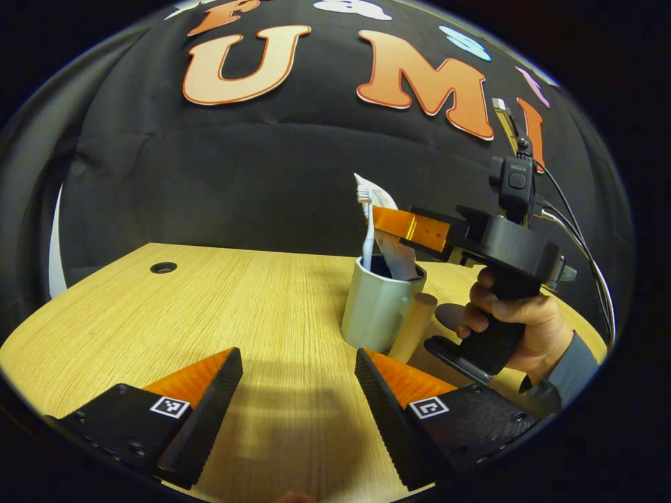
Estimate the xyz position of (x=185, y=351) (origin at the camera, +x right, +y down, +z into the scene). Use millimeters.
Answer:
(-163, 131, 186)

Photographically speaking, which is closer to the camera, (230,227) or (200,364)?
(200,364)

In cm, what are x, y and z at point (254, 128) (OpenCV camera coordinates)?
(-15.6, -29.8, 38.5)

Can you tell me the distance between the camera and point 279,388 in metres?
0.175

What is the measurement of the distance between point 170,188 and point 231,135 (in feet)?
0.689

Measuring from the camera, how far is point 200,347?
0.200m

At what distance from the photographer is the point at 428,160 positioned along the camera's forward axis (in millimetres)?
459

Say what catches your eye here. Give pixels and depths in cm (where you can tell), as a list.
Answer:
- white toothbrush (367, 230)
- pale grey faceted cup (374, 308): 22.6 cm
- round wooden handle (412, 326): 18.5 cm
- light wood-grain bench (240, 308): 29.1 cm
- dark round coaster (449, 316): 33.0 cm

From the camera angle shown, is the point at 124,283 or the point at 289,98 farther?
the point at 289,98

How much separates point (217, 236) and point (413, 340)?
0.491 metres

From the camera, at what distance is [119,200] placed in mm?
360

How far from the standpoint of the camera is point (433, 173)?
0.477 metres

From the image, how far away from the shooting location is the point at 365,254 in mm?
249

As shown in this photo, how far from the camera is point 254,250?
0.519m

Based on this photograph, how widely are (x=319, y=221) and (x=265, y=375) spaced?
0.387 meters

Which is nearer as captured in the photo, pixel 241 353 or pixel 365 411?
pixel 365 411

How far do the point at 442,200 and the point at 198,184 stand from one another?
592 millimetres

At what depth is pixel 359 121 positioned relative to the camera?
40.1 cm
